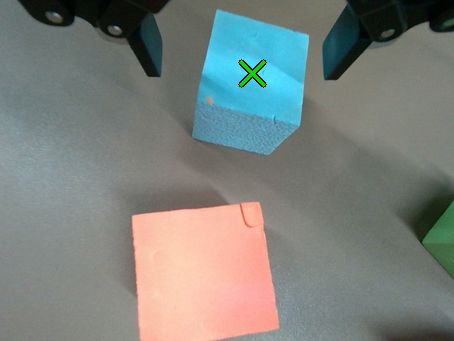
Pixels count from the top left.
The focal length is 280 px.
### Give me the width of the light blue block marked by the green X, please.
6 centimetres.

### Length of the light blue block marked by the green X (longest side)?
8 centimetres.

